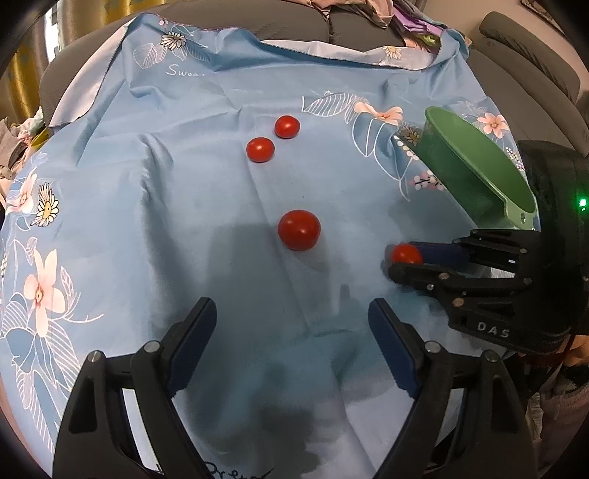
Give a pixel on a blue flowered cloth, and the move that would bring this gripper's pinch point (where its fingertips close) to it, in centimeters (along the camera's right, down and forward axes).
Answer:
(147, 228), offset (-10.5, -4.3, 0.5)

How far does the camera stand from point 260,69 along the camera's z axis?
0.379 m

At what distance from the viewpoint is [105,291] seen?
0.129 metres

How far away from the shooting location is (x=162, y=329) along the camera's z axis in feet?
0.343

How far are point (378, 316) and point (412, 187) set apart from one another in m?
0.180

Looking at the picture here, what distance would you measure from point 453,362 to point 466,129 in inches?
14.84

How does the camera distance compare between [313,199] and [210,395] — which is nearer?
[210,395]

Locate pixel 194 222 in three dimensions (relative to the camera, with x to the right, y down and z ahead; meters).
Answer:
(-0.084, -0.015, 0.175)

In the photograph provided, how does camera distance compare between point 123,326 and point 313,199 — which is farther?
point 313,199

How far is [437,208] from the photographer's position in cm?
19.9

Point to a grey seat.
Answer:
(294, 22)

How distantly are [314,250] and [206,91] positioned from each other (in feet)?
0.852

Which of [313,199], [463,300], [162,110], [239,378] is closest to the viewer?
[463,300]

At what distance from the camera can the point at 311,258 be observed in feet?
0.577

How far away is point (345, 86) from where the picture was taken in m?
0.357

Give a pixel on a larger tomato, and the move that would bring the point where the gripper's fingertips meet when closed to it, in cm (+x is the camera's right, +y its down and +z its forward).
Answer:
(299, 230), offset (0.3, -4.3, 3.0)

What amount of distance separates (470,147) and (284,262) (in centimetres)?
36.2

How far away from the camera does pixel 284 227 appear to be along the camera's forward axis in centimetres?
16.3

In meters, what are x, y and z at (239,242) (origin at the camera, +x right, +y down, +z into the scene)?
(-0.044, 0.001, 0.173)

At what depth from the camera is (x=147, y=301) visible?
11.3 centimetres
